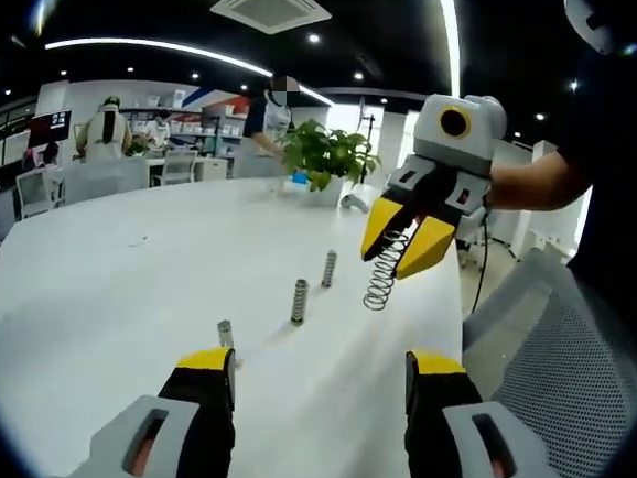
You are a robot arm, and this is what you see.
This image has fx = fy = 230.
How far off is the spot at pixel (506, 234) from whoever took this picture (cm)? 400.5 cm
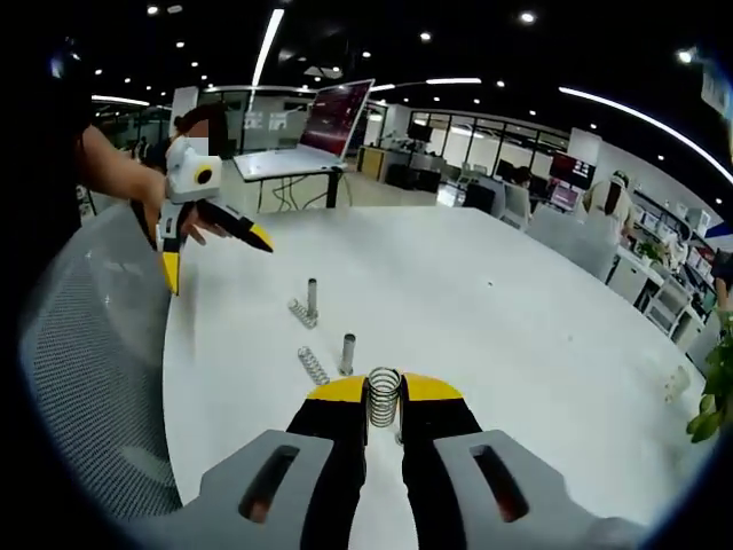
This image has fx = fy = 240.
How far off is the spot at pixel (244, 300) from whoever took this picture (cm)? 32.4 cm
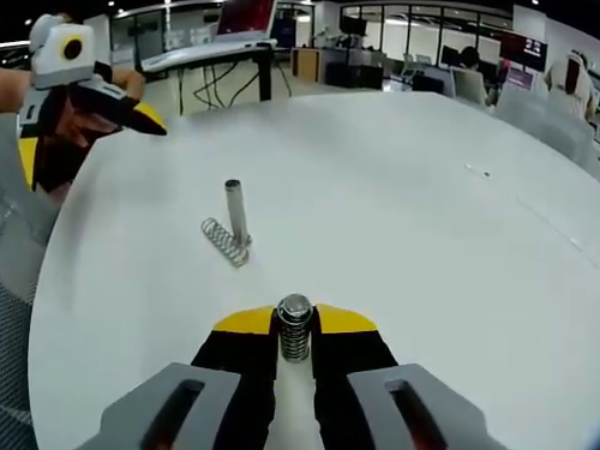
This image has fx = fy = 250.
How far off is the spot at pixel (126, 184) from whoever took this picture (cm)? 28.0 cm
